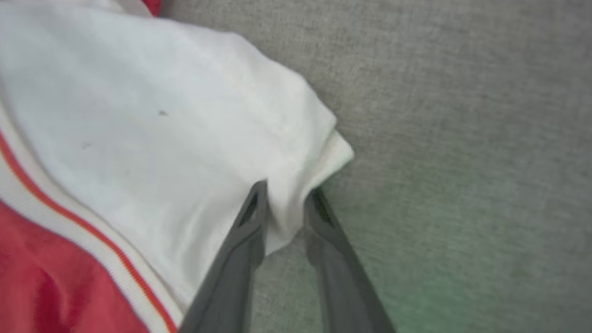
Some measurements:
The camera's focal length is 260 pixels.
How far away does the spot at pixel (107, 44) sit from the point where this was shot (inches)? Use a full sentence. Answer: From where the picture was taken, the spot at pixel (107, 44) is about 3.7 inches away.
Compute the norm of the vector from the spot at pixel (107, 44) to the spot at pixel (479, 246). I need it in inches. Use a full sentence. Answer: The spot at pixel (107, 44) and the spot at pixel (479, 246) are 5.9 inches apart.
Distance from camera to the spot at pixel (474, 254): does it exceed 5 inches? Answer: No
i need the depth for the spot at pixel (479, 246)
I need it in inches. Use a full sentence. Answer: Measured from the camera, the spot at pixel (479, 246) is 3.5 inches away.
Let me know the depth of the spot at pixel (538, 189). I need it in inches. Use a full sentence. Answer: The distance from the camera to the spot at pixel (538, 189) is 3.4 inches.
